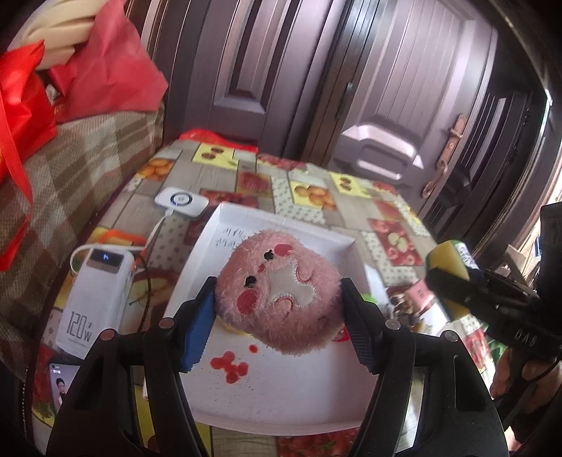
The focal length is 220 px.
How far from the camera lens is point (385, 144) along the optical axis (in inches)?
33.72

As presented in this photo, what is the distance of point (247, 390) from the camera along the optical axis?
0.606 ft

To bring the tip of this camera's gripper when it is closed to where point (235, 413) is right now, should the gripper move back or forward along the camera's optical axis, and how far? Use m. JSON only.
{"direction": "forward", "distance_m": 0.030}

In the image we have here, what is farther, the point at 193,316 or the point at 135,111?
the point at 135,111

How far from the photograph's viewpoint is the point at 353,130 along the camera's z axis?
829mm

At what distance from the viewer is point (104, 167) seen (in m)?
0.361

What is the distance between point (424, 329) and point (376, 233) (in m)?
0.288

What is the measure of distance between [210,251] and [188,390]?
0.655 ft

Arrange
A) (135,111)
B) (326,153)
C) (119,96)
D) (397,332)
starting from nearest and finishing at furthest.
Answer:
(397,332), (119,96), (135,111), (326,153)

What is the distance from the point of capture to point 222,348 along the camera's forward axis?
21.4cm

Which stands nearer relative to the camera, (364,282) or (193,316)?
(193,316)

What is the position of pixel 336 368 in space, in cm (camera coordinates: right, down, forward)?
(7.4, 17.5, 22.6)

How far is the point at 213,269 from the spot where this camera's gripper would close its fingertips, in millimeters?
187

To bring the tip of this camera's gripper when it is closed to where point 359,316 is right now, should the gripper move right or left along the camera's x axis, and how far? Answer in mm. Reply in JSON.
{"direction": "right", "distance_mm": 35}

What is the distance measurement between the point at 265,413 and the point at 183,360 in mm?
185

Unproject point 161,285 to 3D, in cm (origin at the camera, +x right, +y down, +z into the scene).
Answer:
(-15.6, 7.4, 25.2)

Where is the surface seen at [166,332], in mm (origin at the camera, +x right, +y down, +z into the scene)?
(-42, 38, 67)

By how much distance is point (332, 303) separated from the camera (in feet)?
0.317

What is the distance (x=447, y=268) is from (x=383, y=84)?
0.905 meters

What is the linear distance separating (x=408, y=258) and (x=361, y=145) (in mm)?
611

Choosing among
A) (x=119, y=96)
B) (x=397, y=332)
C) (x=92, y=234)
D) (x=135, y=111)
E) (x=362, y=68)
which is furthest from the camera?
(x=362, y=68)

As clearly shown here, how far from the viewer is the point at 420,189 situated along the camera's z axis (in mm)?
1007

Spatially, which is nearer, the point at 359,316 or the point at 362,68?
the point at 359,316

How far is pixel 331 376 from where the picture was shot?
0.217m

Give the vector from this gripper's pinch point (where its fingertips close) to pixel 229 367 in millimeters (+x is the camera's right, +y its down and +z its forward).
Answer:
(-53, 116, 69)

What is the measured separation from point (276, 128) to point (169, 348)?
34.44 inches

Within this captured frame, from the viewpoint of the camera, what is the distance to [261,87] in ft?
2.303
